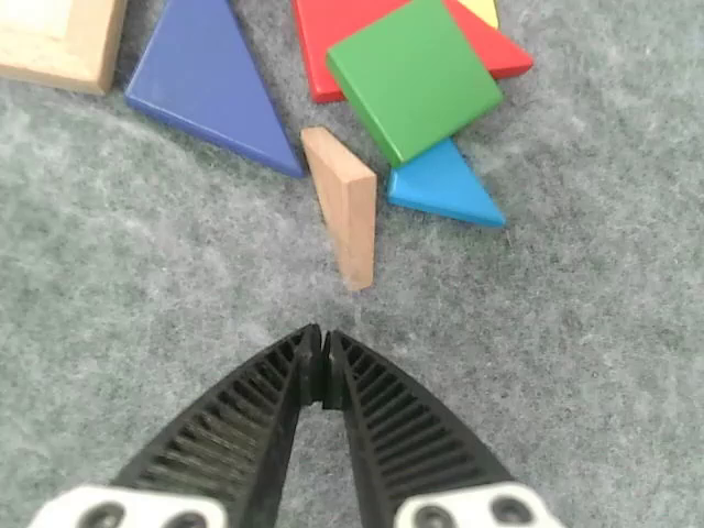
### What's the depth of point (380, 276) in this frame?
14.0 centimeters.

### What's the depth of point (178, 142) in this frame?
13.2 centimeters.

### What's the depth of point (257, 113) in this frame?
12.8 centimeters.

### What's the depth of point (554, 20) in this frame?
15.6 centimeters.

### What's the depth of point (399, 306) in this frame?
14.0 centimeters.

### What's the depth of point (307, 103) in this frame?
13.9 centimeters.

